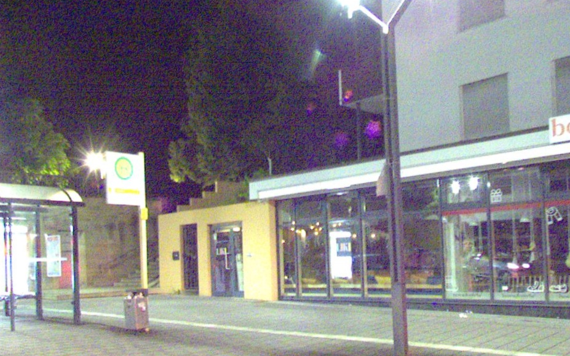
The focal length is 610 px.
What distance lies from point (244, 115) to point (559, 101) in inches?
744

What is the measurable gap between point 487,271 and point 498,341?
14.2 feet

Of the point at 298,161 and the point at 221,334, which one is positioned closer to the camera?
the point at 221,334

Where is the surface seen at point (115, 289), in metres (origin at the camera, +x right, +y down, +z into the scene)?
(-6.28, 4.01, 22.30)

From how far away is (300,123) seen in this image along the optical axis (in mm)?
25445

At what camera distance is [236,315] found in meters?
13.5

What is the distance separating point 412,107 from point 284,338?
10314 millimetres

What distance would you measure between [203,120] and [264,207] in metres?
14.4

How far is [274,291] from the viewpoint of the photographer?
1664 cm

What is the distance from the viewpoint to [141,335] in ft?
35.0

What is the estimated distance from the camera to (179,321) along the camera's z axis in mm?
12779

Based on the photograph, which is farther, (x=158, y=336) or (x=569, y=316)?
(x=569, y=316)

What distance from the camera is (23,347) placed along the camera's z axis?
909 centimetres

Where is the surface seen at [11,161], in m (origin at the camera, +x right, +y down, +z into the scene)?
(-14.15, -0.80, 31.39)

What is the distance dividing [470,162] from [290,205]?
621 cm

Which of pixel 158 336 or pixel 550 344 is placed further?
pixel 158 336

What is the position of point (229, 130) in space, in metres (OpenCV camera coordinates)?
(-2.84, -2.32, 31.48)

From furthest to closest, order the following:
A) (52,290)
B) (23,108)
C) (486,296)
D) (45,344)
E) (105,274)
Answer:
(23,108)
(105,274)
(52,290)
(486,296)
(45,344)

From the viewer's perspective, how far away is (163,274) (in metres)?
20.2

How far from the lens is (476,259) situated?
1351 cm

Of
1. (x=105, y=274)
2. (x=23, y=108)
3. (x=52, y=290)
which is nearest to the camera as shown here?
(x=52, y=290)

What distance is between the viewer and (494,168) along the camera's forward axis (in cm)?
1268

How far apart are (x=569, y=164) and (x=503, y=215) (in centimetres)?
295
